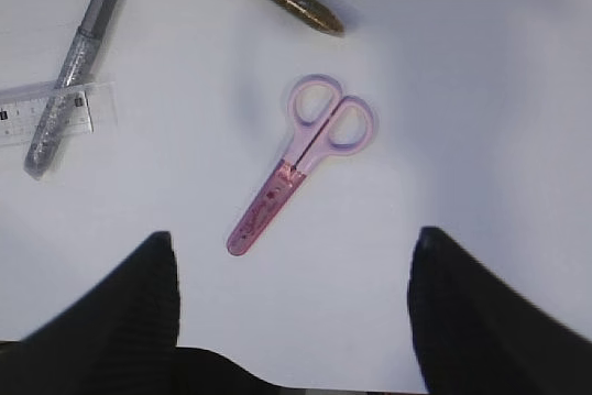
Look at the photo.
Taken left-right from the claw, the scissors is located 0.016 metres right.
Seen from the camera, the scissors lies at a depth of 0.319 metres.
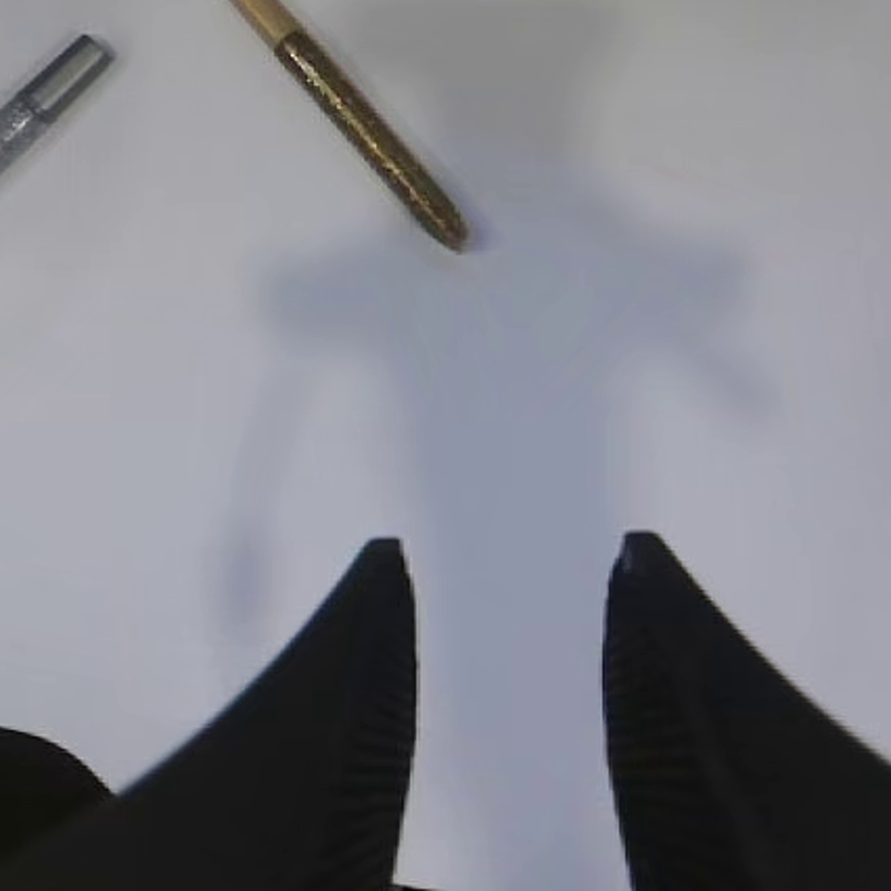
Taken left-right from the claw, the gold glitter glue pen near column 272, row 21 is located 0.079 metres left.
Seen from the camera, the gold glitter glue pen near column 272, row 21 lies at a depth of 0.371 metres.
